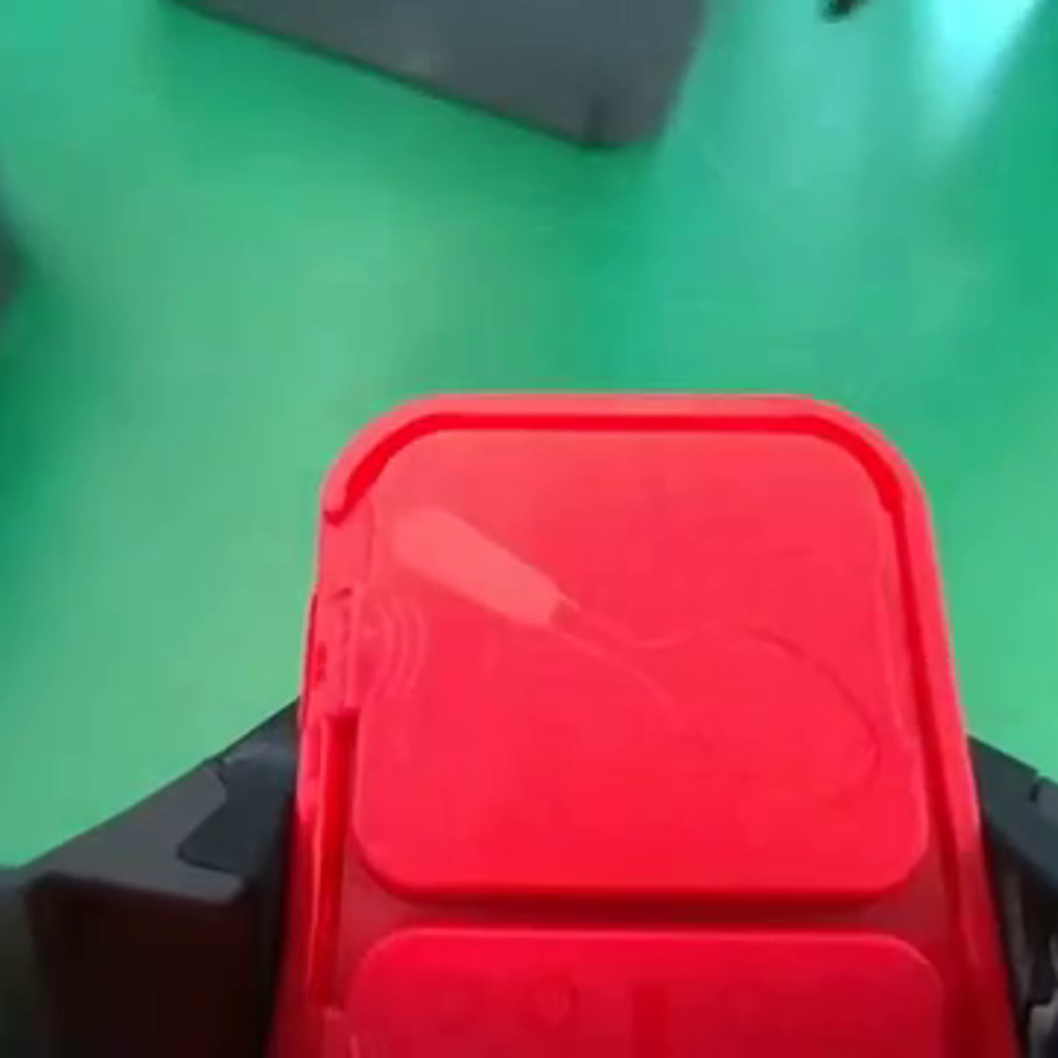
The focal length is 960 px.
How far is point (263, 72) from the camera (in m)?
0.290
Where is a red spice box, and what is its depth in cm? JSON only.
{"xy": [630, 706], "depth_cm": 6.9}
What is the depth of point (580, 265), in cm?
26.8
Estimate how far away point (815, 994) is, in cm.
6.1
